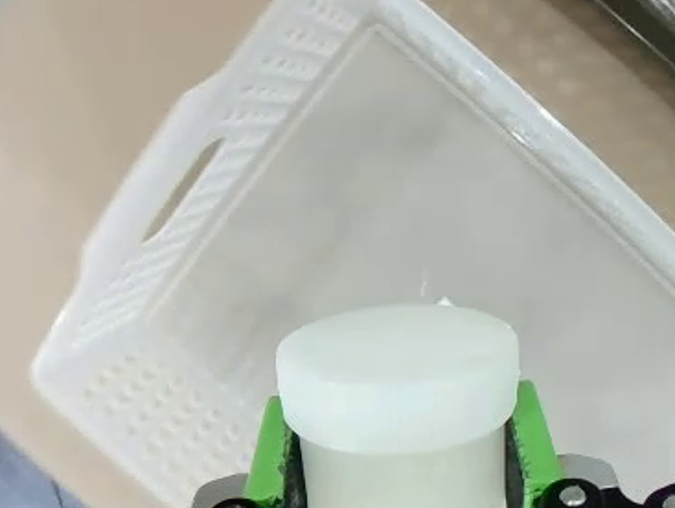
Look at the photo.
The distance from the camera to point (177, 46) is 11.1 in.
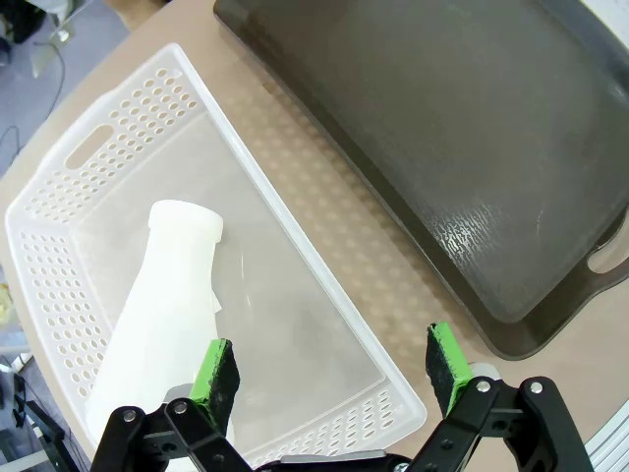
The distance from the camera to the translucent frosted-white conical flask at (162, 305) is 7.9 in.
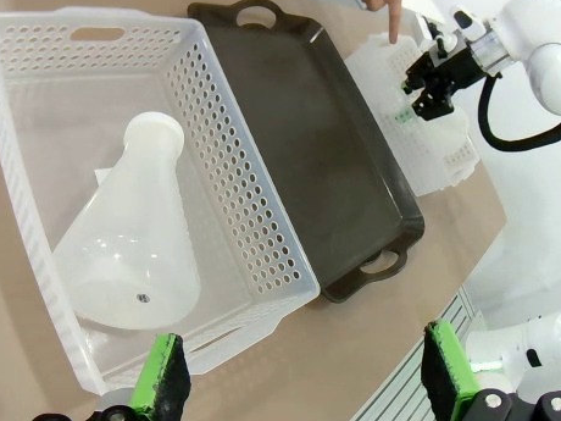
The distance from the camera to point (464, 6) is 57.2 in.
